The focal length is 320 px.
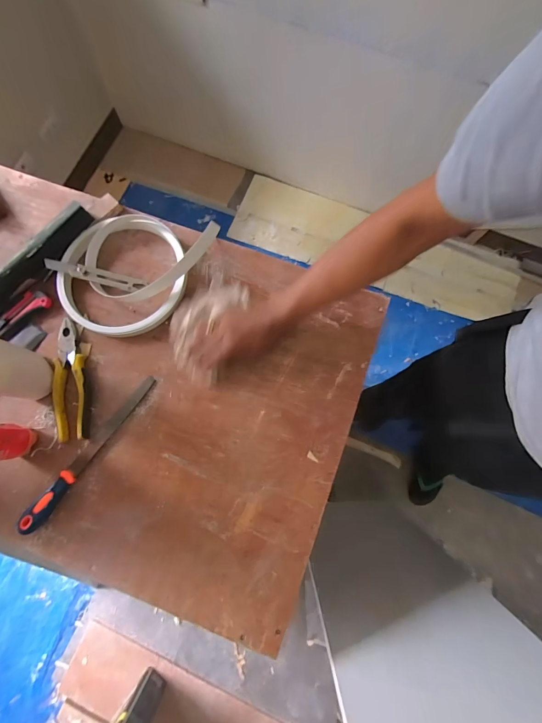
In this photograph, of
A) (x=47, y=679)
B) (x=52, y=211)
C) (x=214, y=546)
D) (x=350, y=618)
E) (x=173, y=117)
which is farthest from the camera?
(x=173, y=117)

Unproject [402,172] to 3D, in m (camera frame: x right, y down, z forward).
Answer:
(0.575, -0.828, 1.398)

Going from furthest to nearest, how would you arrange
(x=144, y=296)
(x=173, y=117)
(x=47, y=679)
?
(x=173, y=117), (x=47, y=679), (x=144, y=296)

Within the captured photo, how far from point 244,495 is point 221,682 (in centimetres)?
106.5

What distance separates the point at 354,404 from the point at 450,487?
96.1 cm

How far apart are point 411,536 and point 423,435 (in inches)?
14.18

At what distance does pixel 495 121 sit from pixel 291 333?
0.385 metres

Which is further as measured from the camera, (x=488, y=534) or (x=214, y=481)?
(x=488, y=534)

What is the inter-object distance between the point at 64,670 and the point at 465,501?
1562 millimetres

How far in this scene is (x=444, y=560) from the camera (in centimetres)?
110.7

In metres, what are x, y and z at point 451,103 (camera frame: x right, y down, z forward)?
(0.606, -0.868, 1.074)

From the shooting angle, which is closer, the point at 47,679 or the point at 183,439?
the point at 183,439

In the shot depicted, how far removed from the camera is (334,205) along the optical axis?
1.514 m

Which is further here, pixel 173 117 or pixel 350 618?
pixel 173 117

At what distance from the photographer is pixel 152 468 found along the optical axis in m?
0.524

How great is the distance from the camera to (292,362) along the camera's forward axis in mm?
558

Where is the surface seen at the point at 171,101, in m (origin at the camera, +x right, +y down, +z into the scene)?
(-0.413, -1.077, 1.323)

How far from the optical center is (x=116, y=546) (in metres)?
0.498

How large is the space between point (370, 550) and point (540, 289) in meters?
1.267

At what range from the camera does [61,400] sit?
0.544 meters

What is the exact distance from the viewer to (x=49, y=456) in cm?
52.4

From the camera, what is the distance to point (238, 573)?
48.9 cm

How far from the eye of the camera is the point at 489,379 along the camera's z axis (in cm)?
48.3
